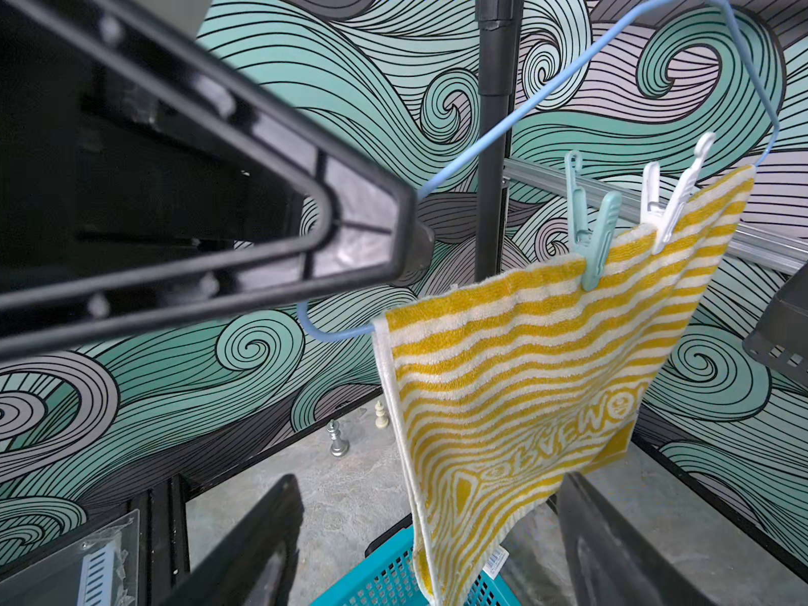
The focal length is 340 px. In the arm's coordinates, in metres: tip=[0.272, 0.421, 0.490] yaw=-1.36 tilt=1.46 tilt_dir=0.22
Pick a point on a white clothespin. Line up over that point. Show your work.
White clothespin: at (675, 203)
Spot straight below the gripper: (425, 493)
Error right in the image ≈ 0.167 m
Error up in the image ≈ 0.175 m
Image right, in the arm's axes = (cos(yaw), sin(yaw)) = (cos(-1.36), sin(-1.36)) = (0.209, -0.978)
Image up, in the arm's axes = (-sin(yaw), cos(yaw)) = (0.978, 0.209)
Move = error right × image right + error up × image up = 0.167 × (0.209, -0.978) + 0.175 × (0.978, 0.209) = (0.206, -0.127) m
Target = tip + move = (0.272, 0.421) + (0.206, -0.127) = (0.478, 0.294) m
Distance to move = √(0.206² + (-0.127)²) = 0.242 m
Already lined up (within 0.02 m)? 0.242 ≥ 0.02, so no
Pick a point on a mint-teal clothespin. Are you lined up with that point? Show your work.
Mint-teal clothespin: at (605, 229)
Spot straight below the gripper: (425, 493)
Error right in the image ≈ 0.105 m
Error up in the image ≈ 0.138 m
Image right, in the arm's axes = (cos(yaw), sin(yaw)) = (cos(-1.36), sin(-1.36)) = (0.209, -0.978)
Image up, in the arm's axes = (-sin(yaw), cos(yaw)) = (0.978, 0.209)
Move = error right × image right + error up × image up = 0.105 × (0.209, -0.978) + 0.138 × (0.978, 0.209) = (0.157, -0.074) m
Target = tip + move = (0.272, 0.421) + (0.157, -0.074) = (0.429, 0.347) m
Distance to move = √(0.157² + (-0.074)²) = 0.174 m
Lined up (within 0.02 m)? 0.174 ≥ 0.02, so no
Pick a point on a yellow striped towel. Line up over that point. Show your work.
Yellow striped towel: at (533, 378)
Spot straight below the gripper: (425, 493)
Error right in the image ≈ 0.066 m
Error up in the image ≈ 0.104 m
Image right, in the arm's axes = (cos(yaw), sin(yaw)) = (cos(-1.36), sin(-1.36)) = (0.209, -0.978)
Image up, in the arm's axes = (-sin(yaw), cos(yaw)) = (0.978, 0.209)
Move = error right × image right + error up × image up = 0.066 × (0.209, -0.978) + 0.104 × (0.978, 0.209) = (0.116, -0.043) m
Target = tip + move = (0.272, 0.421) + (0.116, -0.043) = (0.388, 0.378) m
Distance to move = √(0.116² + (-0.043)²) = 0.124 m
Already lined up (within 0.02 m)? 0.124 ≥ 0.02, so no
